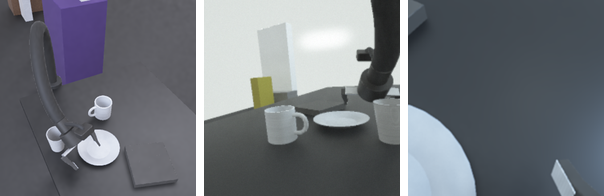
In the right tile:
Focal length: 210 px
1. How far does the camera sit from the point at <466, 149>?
17.2 cm
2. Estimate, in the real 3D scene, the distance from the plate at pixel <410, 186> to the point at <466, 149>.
5.6 cm
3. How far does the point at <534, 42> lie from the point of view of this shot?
23.0 cm
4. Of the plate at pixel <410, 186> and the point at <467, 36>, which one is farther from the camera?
the point at <467, 36>
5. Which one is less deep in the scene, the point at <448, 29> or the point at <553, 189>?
the point at <553, 189>
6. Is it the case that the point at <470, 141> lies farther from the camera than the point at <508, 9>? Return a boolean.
false
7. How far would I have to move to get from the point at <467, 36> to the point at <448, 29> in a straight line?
2.5 cm
